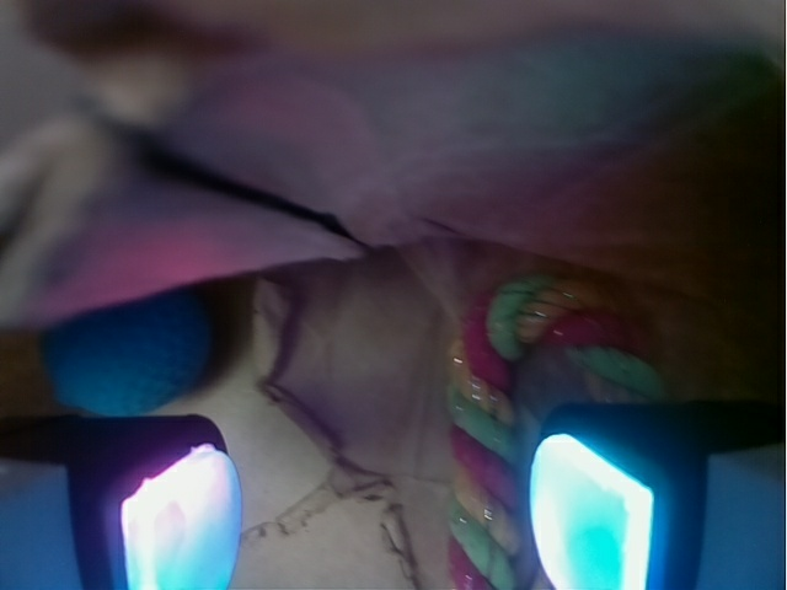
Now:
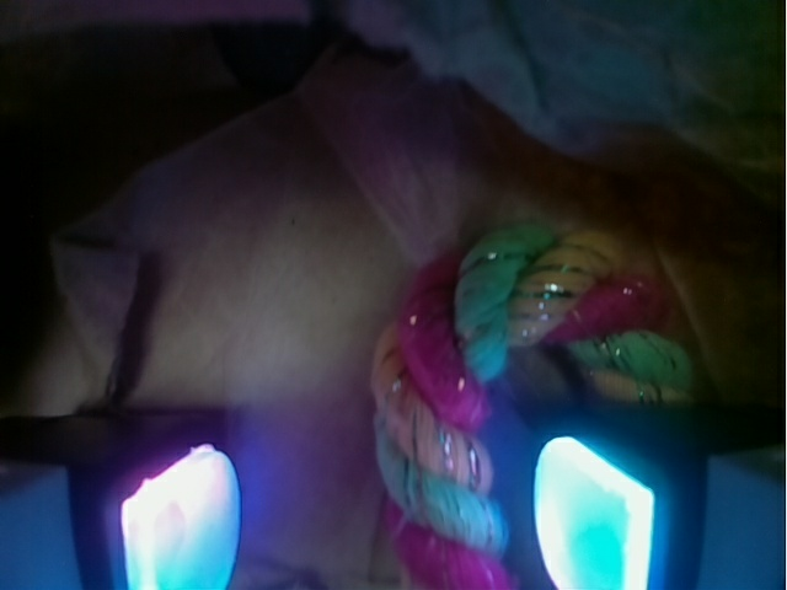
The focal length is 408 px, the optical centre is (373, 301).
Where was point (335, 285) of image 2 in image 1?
[387, 306]
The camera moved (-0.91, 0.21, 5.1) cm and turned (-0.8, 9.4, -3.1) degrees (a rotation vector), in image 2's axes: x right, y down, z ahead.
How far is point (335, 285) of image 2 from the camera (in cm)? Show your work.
Match in image 1: (387, 306)
Lens distortion: small
Corrected for the turn = (387, 306) rotated by (0.8, -9.4, 3.1) degrees = (320, 299)
Disparity in x = 320 - 335 = -15 px
Pixels from centre = 320 - 373 = -53 px
Depth = (focal length * move right - pixels from centre * move ahead) / disparity = (408 * (-0.91) - (-53) * 5.1) / (-15) = (-371.28 - (-270.3)) / (-15) = -100.98 / (-15) = 6.7 cm
